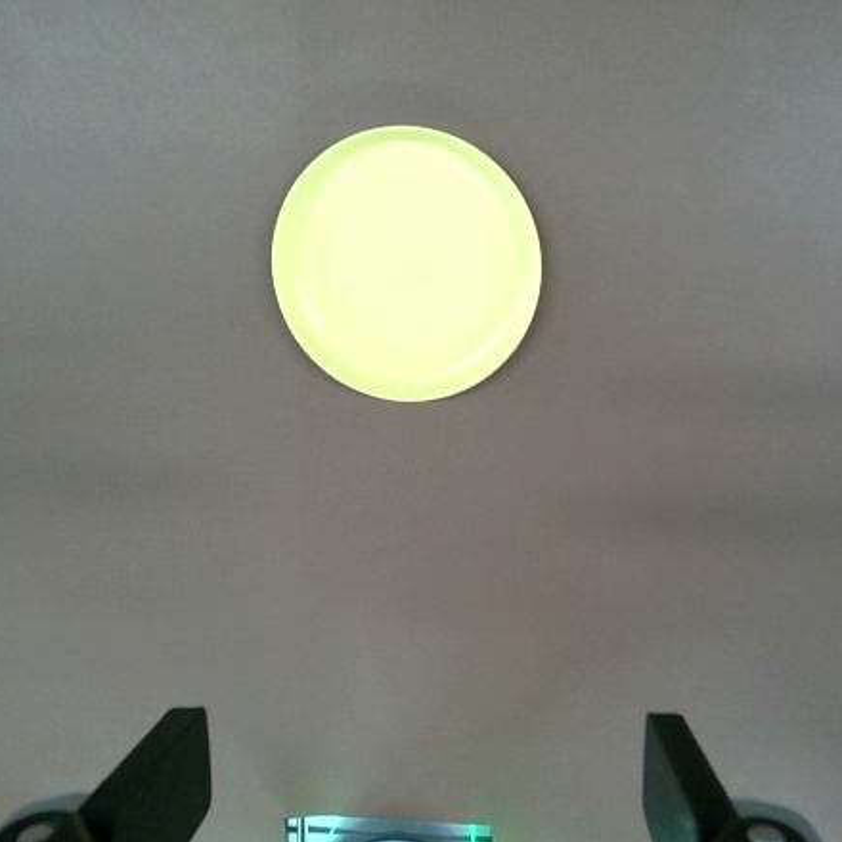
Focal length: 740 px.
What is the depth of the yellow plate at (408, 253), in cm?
50.1
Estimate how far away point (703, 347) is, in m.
0.55
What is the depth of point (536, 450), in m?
0.57
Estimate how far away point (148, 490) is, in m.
0.58
